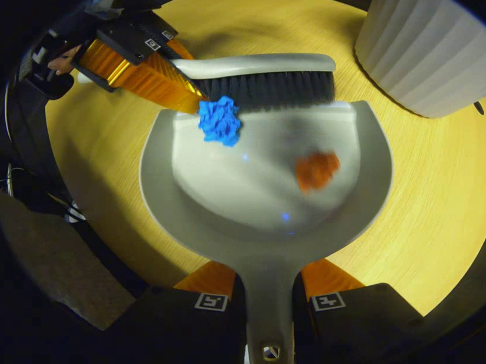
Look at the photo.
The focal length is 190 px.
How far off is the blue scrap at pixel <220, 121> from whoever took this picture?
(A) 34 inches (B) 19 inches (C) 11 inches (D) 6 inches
D
